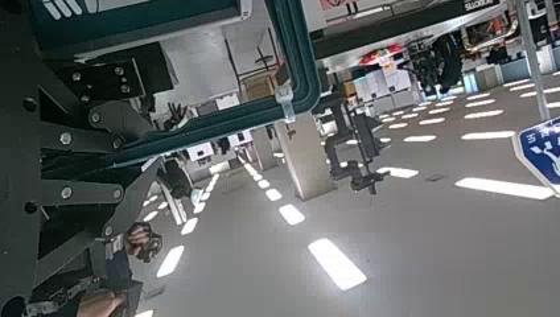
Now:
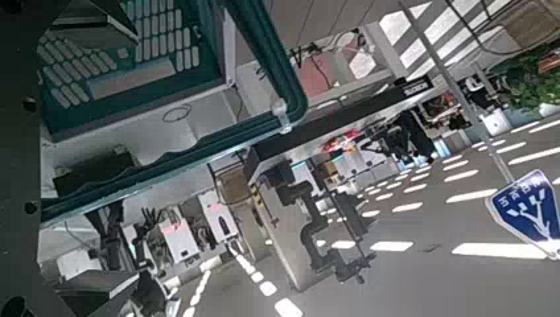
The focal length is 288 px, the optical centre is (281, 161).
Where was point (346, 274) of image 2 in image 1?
[361, 184]
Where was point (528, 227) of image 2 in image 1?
[547, 166]
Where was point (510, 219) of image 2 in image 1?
[531, 156]
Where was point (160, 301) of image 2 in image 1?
[187, 187]
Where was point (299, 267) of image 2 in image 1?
[307, 178]
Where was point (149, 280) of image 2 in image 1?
[177, 169]
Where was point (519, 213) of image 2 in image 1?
[542, 151]
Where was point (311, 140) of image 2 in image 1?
[354, 49]
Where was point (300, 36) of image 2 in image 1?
out of view
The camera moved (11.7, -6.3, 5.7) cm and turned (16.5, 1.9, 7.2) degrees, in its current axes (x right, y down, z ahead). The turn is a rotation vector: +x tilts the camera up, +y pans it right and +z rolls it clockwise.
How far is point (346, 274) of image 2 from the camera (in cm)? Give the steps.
Match in image 1: (361, 184)
Lens distortion: small
With the camera's turn undone = (361, 184) rotated by (-16.5, -1.9, -7.2) degrees = (363, 261)
Parallax in x = 363 − 346 = 17 px
Pixels from centre = 363 − 281 = 82 px
Depth = (focal length × move right − pixels from centre × move ahead) / parallax = (288 × 11.7 − 82 × 5.7) / 17 = (3369.6 − 467.4) / 17 = 2902.2 / 17 = 170.7 cm
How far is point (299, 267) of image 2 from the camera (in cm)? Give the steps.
Match in image 1: (307, 178)
Lens distortion: small
With the camera's turn undone = (307, 178) rotated by (-16.5, -1.9, -7.2) degrees = (306, 262)
Parallax in x = 306 − 299 = 7 px, too small to triangulate
Estimated depth ≈ 519.4 cm
